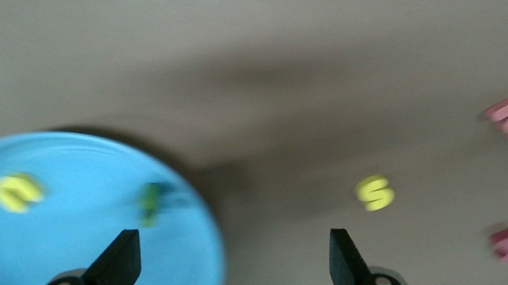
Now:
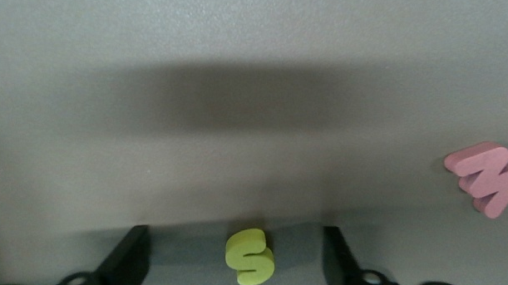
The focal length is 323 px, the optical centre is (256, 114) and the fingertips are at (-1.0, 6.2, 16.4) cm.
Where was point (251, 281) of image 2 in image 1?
[377, 206]
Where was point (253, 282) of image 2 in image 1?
[378, 206]
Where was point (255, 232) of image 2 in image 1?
[377, 176]
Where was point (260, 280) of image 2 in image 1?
[383, 205]
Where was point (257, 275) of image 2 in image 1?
[381, 202]
